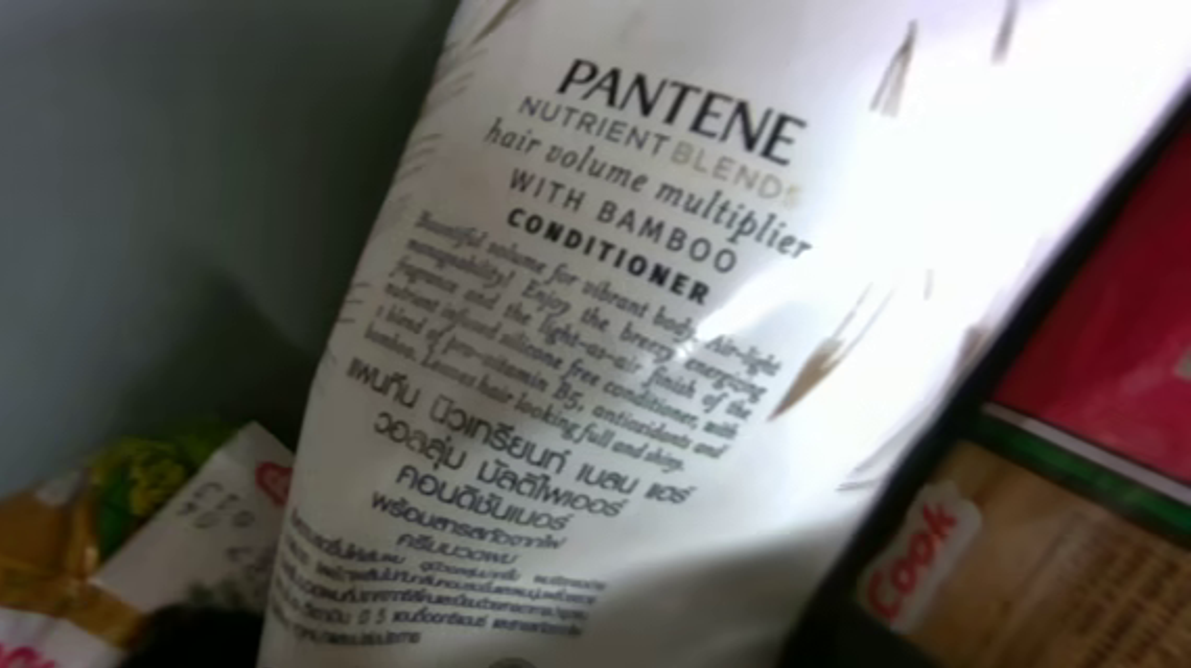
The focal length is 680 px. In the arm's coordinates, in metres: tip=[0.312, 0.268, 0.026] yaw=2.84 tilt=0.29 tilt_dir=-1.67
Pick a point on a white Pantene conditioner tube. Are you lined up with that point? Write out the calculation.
White Pantene conditioner tube: pixel (705, 251)
Where the gripper would land: (518, 617)
Offset right in the image ≈ 0.018 m
Offset up in the image ≈ 0.050 m
Image right, in the arm's axes = (cos(yaw), sin(yaw)) = (cos(2.84), sin(2.84)) = (-0.955, 0.297)
Image up, in the arm's axes = (-sin(yaw), cos(yaw)) = (-0.297, -0.955)
Move = offset right · image right + offset up · image up = 0.018 · (-0.955, 0.297) + 0.050 · (-0.297, -0.955) = (-0.032, -0.042) m
New position = tip + move = (0.312, 0.268) + (-0.032, -0.042) = (0.280, 0.226) m
Length of the move = √((-0.032)² + (-0.042)²) = 0.053 m
Lined up (within 0.02 m)? 0.053 ≥ 0.02, so no
